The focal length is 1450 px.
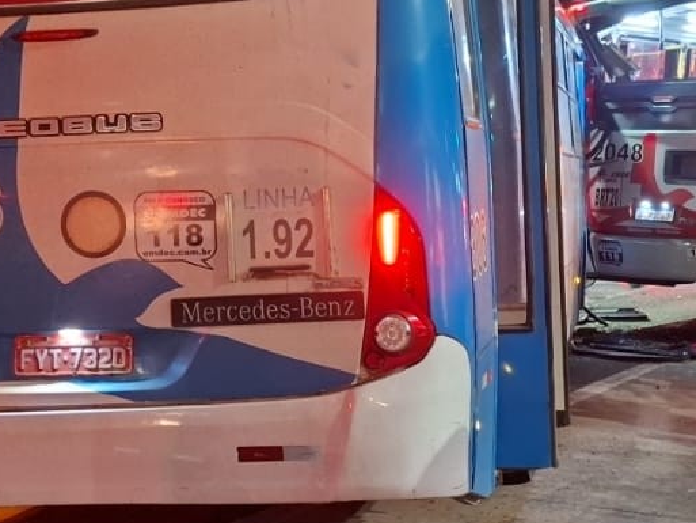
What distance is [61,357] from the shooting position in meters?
4.70

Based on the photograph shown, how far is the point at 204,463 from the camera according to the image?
4.57 meters

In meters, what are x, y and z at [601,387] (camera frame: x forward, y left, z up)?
(10.66, -1.87, -0.93)

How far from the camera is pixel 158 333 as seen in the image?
4651mm

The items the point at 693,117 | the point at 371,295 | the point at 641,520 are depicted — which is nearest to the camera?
the point at 371,295

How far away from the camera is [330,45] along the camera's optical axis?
4595mm

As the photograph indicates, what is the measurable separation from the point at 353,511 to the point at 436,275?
2715mm

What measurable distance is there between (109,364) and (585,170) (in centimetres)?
812

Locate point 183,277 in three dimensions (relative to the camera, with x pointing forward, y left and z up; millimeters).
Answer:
(4636, 520, -50)

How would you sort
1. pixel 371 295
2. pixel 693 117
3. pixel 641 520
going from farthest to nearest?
pixel 693 117
pixel 641 520
pixel 371 295

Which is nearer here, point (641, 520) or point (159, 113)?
point (159, 113)

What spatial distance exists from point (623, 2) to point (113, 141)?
967 centimetres

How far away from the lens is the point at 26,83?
470 cm

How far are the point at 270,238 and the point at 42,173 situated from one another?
770mm

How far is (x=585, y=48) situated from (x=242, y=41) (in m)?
9.44

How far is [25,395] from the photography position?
15.4 ft

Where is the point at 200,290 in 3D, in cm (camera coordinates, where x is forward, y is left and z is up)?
(463, 47, -9)

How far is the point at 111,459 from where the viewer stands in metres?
4.58

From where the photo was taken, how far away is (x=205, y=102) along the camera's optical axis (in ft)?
15.1

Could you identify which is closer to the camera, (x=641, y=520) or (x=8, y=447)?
(x=8, y=447)

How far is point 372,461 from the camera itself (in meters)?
4.56

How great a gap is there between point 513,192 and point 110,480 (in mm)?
2061
